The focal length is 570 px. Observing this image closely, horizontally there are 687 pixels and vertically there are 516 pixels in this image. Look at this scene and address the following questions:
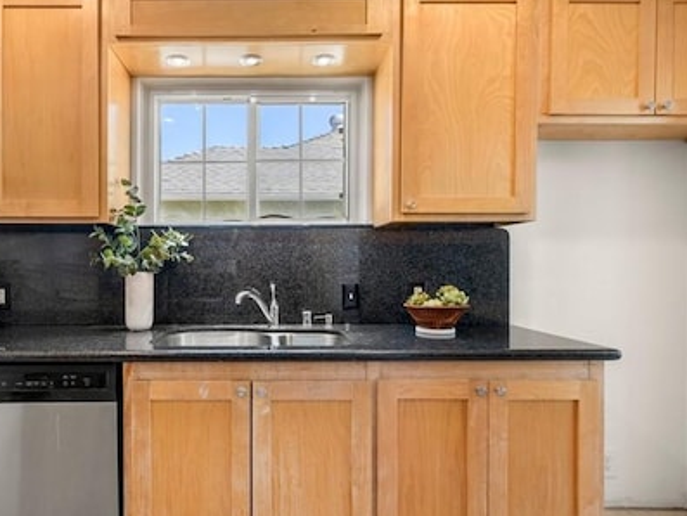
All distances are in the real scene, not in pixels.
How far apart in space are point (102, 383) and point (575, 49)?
219 cm

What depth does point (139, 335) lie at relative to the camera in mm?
2278

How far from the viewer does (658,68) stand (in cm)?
242

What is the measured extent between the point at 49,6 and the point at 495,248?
2.16 meters

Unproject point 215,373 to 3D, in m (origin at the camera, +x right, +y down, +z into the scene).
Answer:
(-0.43, 0.39, 1.87)

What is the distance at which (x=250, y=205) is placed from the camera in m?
2.75

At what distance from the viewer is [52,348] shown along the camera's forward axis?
1860 millimetres

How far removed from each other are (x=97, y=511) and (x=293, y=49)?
189cm

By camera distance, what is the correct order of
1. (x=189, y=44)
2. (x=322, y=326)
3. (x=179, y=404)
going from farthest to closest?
(x=322, y=326) → (x=189, y=44) → (x=179, y=404)

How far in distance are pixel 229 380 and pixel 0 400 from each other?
776 mm

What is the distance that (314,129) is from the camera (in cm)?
278

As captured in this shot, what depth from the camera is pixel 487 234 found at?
9.03 feet

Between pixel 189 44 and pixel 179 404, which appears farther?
pixel 189 44

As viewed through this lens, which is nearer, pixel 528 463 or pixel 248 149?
pixel 528 463

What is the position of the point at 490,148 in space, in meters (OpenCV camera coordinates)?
(0.56, -0.43, 2.31)

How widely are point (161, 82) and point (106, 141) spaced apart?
2.01 ft

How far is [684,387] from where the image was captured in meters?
2.93

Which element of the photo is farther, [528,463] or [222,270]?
[222,270]

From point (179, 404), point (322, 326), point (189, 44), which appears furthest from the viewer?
point (322, 326)

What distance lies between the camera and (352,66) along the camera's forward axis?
2.58 m

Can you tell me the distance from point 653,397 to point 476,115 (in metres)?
1.68

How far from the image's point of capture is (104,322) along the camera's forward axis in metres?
2.54

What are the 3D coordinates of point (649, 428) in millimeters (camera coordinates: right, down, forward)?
(1456, 823, 2915)
